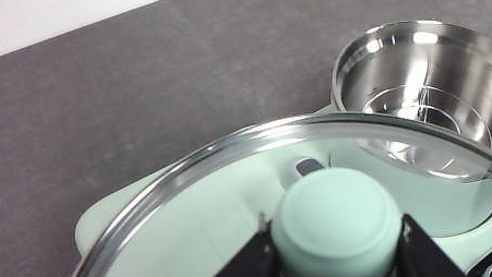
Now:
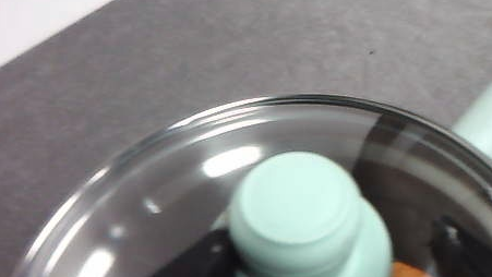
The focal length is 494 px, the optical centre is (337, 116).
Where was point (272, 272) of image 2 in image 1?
moved
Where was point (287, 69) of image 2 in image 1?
[435, 16]
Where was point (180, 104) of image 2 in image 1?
[363, 18]
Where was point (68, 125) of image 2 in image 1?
[297, 12]
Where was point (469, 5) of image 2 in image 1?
out of view
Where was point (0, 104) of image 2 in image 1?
out of view
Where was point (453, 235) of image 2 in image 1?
on the gripper
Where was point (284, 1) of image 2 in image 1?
out of view
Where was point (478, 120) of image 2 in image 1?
out of view
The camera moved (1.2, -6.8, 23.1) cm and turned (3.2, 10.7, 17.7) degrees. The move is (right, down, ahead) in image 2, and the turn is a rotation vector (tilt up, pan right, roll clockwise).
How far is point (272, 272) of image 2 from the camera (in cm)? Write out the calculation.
Match in image 1: it moved, so can't triangulate
Estimated depth ~ 10.8 cm
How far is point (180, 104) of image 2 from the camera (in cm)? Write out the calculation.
Match in image 1: (363, 18)
Lens distortion: small
Corrected for the turn = (363, 18) rotated by (-3.2, -10.7, -17.7) degrees = (245, 56)
Parallax in x = 245 - 180 = 65 px
Pixels from centre = 245 - 337 = -92 px
Depth = (focal length * move right - pixels from centre * move ahead) / parallax = (494 * 1.2 - (-92) * 23.1) / 65 = (592.8 - (-2125.2)) / 65 = 2718 / 65 = 41.8 cm
